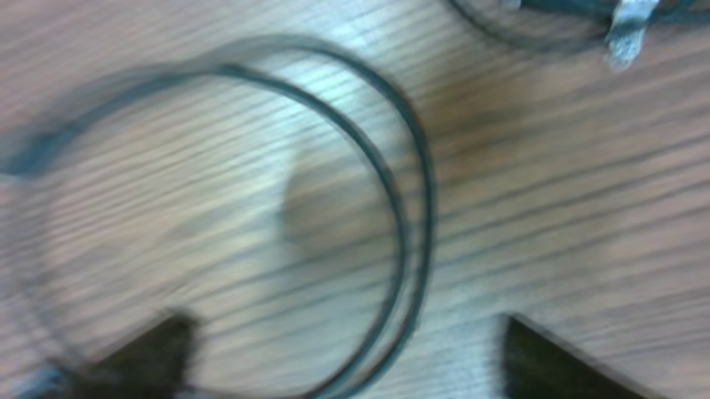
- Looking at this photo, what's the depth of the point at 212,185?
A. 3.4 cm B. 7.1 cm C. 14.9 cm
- C.
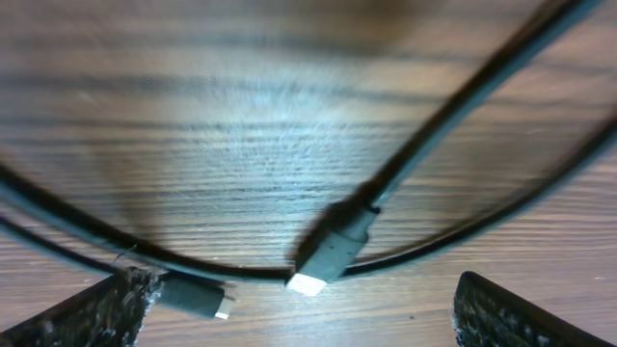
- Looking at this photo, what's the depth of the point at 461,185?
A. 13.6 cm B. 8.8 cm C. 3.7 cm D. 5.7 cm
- B.
